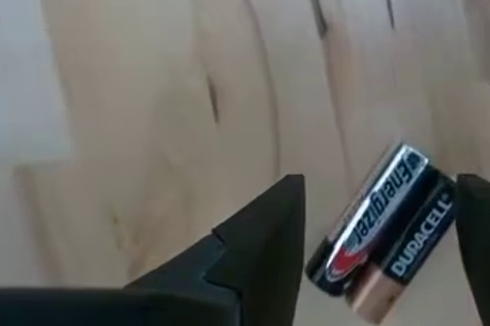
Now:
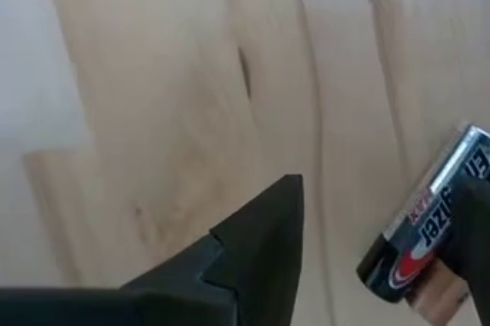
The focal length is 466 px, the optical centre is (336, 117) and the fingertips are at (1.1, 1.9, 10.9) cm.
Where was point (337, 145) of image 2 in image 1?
[292, 161]
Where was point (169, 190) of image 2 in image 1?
[143, 201]
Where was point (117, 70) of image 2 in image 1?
[101, 93]
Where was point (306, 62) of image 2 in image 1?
[266, 90]
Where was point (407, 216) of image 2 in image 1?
[347, 221]
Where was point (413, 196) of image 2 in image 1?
[353, 204]
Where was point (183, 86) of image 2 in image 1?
[157, 107]
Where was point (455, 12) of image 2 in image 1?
[394, 53]
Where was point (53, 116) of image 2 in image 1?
[42, 134]
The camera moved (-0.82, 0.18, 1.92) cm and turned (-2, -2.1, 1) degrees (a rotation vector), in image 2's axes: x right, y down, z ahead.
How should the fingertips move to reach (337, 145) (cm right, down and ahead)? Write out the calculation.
Match in image 1: (292, 161)
Lens distortion: small
Without the rotation = (292, 161) rotated by (2, 2.1, -1) degrees = (310, 145)
Shift in x = 310 − 337 = -27 px
Pixels from centre = 310 − 336 = -26 px
Depth = (focal length × move right − pixels from centre × move ahead) ÷ shift = (466 × (-0.82) − (-26) × 1.92) ÷ (-27) = (-382.12 − (-49.92)) ÷ (-27) = -332.2 ÷ (-27) = 12.3 cm
Right of the camera = (x − centre x) × depth ÷ focal length = (337 − 336) × 12.3 ÷ 466 = 0.0 cm
Down from the camera = (y − centre y) × depth ÷ focal length = (145 − 117) × 12.3 ÷ 466 = 0.7 cm
From the fingertips = (right, down, depth) − fingertips = (0.0, 0.7, 12.3) − (1.1, 1.9, 10.9) = (-1.1, -1.2, 1.4) cm
Between the fingers? no
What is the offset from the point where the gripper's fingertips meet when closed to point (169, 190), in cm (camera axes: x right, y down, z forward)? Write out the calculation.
Match in image 1: (143, 201)
Lens distortion: small
Without the rotation = (143, 201) rotated by (2, 2.1, -1) degrees = (165, 186)
Shift in x = 165 − 169 = -4 px, too small to triangulate
Depth by eye ≈ 12.3 cm
Right of the camera = (x − centre x) × depth ÷ focal length = (169 − 336) × 12.3 ÷ 466 = -4.4 cm
Down from the camera = (y − centre y) × depth ÷ focal length = (190 − 117) × 12.3 ÷ 466 = 1.9 cm
From the fingertips = (right, down, depth) − fingertips = (-4.4, 1.9, 12.3) − (1.1, 1.9, 10.9) = (-5.5, 0.0, 1.4) cm
Between the fingers? no
